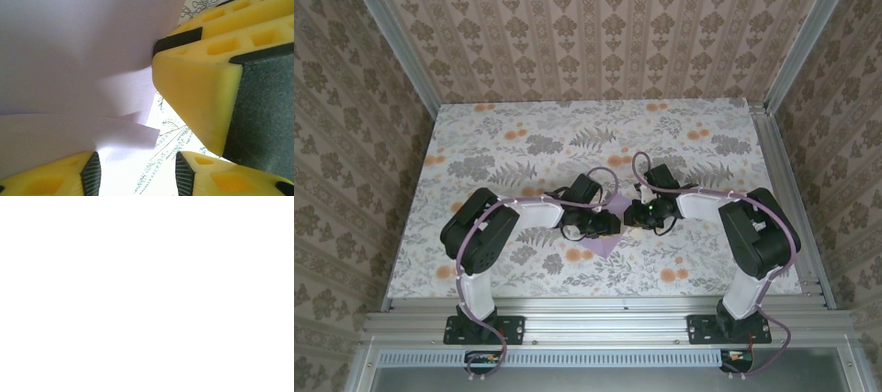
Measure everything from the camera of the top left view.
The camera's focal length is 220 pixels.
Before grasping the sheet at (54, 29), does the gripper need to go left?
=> yes
